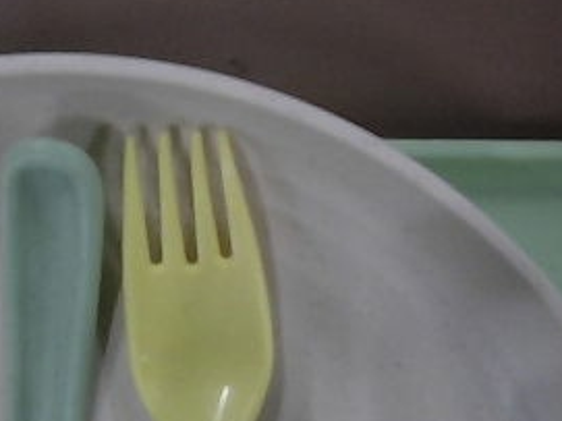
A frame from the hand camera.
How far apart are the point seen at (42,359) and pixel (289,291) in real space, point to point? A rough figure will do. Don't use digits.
two inches

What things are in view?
A yellow fork, a green utensil handle, an off-white plate and part of a green object are in view.

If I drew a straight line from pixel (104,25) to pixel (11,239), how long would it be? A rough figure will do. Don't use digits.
two inches

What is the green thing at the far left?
A rounded utensil handle

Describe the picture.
A close-up shows a pale-yellow fork and a green handle lying on an off-white plate, with a green object behind it and a brown background.

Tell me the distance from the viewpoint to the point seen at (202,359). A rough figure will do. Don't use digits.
seven inches

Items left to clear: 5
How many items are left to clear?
There are 5 items left to clear.

